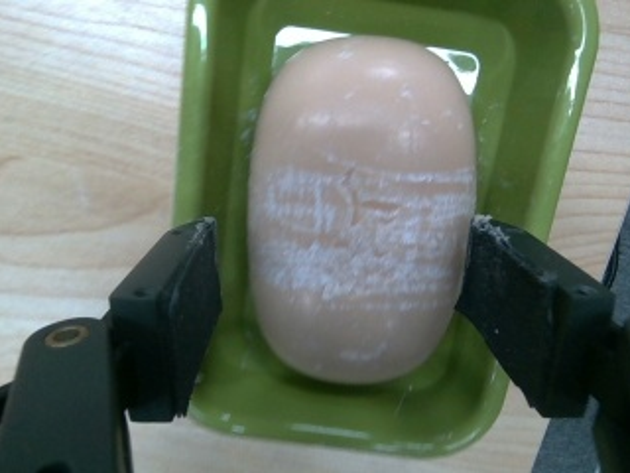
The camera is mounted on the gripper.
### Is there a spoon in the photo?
No, there isn't.

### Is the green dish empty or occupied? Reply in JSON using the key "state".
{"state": "occupied"}

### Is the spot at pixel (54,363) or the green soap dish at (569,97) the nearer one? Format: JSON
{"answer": "spot at pixel (54,363)"}

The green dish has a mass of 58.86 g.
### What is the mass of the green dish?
58.86 g

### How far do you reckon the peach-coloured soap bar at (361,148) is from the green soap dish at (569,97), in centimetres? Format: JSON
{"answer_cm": 5.7}

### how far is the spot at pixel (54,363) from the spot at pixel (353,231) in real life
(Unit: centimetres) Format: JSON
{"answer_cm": 5.5}

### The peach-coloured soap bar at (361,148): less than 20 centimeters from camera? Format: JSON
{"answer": true}

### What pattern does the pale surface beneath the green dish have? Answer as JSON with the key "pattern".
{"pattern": "wood grain"}

